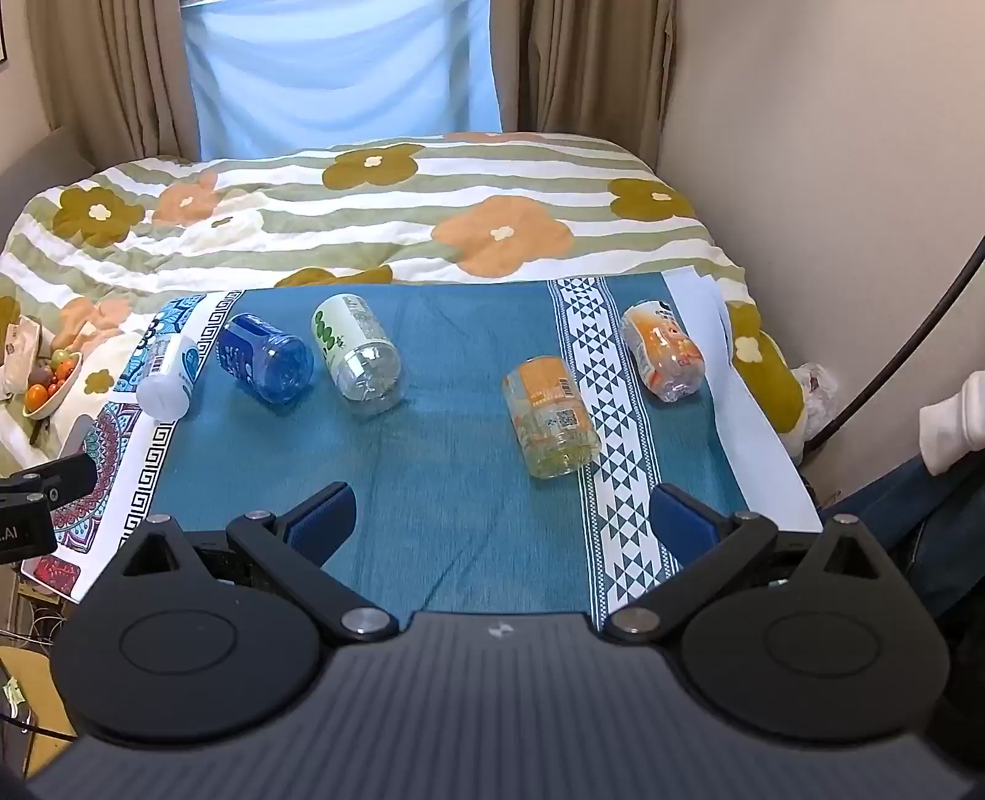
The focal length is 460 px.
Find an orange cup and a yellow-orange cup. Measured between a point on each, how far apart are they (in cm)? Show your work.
Orange cup: pixel (662, 349), depth ≈ 39.1 cm
Yellow-orange cup: pixel (550, 416), depth ≈ 33.7 cm
Difference in the image plane ≈ 12.1 cm
Depth difference = 39.1 - 33.7 = 5.4 cm
Total distance = sqrt(difference in the image plane^2 + depth difference^2) = sqrt(12.1^2 + 5.4^2) = 13.3 cm
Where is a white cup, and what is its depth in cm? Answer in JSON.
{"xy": [165, 377], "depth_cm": 36.2}
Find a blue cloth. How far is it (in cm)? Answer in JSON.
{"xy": [444, 468], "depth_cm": 37.3}
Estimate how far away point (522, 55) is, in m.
1.233
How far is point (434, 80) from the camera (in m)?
1.359
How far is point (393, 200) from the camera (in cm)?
100.2
